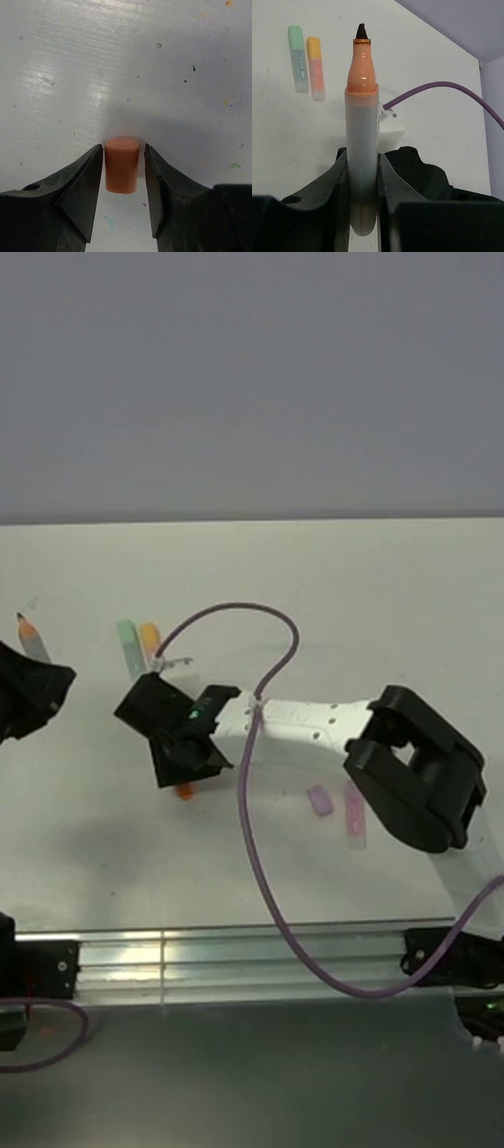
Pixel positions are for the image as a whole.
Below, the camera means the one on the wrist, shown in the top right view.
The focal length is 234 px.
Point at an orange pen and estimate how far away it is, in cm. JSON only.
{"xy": [362, 128], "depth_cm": 9.8}
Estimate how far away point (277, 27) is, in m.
0.405
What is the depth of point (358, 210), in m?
0.117
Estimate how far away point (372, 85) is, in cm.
9.3
